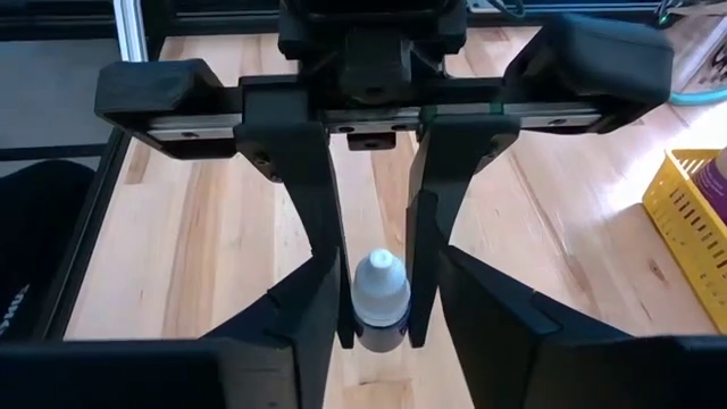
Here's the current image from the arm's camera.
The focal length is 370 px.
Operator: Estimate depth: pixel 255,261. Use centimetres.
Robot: It's about 28.6 centimetres away.
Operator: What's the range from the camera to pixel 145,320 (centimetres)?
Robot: The camera is 25.6 centimetres from pixel 145,320.
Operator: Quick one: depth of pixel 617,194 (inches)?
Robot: Close to 13.4 inches.
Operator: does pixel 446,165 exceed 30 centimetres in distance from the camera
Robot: No.
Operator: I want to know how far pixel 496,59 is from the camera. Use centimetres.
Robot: Maybe 46.1 centimetres.
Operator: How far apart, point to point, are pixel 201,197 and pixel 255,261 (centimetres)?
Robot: About 8.3 centimetres apart.
